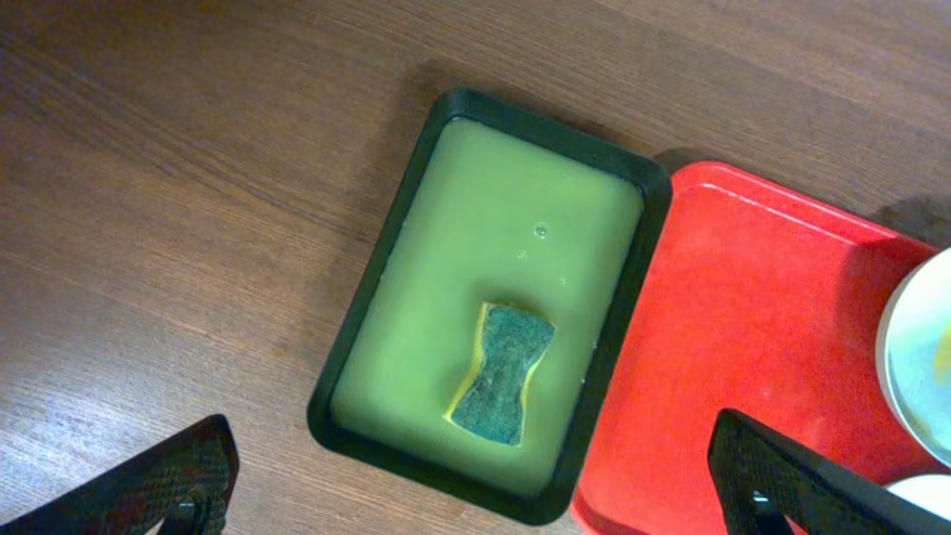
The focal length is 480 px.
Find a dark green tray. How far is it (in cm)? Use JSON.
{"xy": [372, 388], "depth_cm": 35.3}
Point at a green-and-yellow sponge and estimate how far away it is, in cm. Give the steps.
Location: (504, 376)
Edges: (482, 436), (524, 310)
Apparent size = sqrt((524 - 482)**2 + (436 - 310)**2) = 133 px
Actual size ~ 9.6 cm
Distance = focal length * actual size / apparent size = 480 * 9.6 / 133 = 34.6 cm
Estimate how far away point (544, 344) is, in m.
0.362
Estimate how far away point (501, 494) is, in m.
0.347
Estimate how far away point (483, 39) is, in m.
0.403
